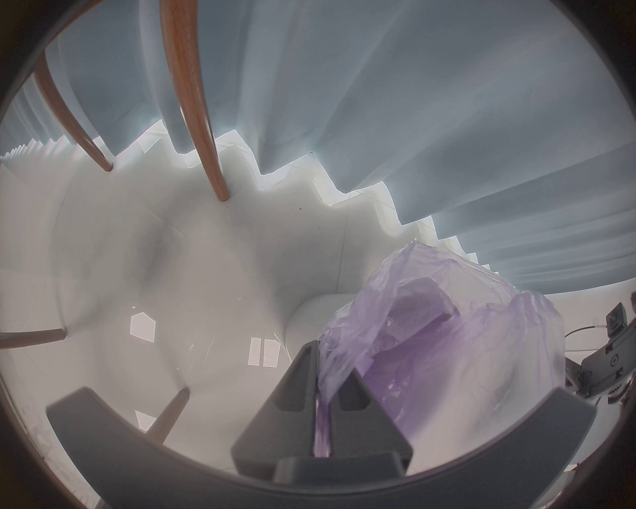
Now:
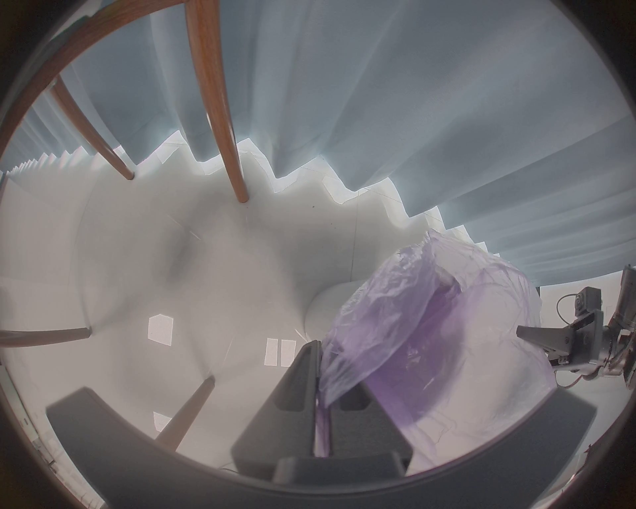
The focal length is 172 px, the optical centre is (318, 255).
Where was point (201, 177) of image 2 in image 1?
[182, 171]
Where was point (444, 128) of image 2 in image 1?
[447, 133]
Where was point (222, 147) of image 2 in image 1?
[197, 142]
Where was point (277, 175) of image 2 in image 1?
[263, 171]
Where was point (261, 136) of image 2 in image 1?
[247, 128]
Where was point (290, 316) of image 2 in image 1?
[270, 327]
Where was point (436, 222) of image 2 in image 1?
[429, 231]
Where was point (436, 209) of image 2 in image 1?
[430, 218]
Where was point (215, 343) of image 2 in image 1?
[190, 352]
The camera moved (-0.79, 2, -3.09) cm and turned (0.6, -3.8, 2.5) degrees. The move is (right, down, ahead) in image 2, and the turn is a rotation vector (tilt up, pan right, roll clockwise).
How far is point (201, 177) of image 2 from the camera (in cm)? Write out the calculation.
Same point in image 1: (182, 171)
Lens distortion: too large to triangulate
Depth ≈ 38.7 cm
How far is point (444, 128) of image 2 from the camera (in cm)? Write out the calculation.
Same point in image 1: (447, 133)
Lens distortion: too large to triangulate
Depth ≈ 26.5 cm
